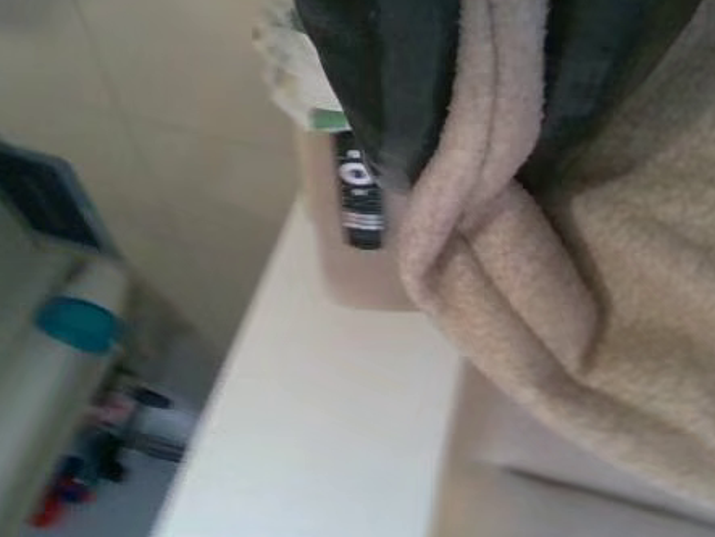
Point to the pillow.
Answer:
(696,326)

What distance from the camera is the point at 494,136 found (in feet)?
0.210

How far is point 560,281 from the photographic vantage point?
8.1cm

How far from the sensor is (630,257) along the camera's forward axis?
0.085 metres

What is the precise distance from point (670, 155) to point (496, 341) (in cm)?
3.3

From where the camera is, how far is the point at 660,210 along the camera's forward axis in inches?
3.23

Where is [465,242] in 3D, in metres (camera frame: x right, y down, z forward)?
(0.014, -0.003, 0.079)

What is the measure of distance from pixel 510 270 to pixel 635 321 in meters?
0.022

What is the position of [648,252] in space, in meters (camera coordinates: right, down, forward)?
(0.039, -0.002, 0.084)

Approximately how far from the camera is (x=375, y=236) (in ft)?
2.276

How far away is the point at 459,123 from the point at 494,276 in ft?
0.077

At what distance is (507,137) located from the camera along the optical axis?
64 mm

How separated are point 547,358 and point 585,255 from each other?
0.015m

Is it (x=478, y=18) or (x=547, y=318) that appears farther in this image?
(x=547, y=318)

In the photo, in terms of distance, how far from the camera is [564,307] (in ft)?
0.268

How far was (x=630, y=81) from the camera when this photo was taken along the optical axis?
0.064m
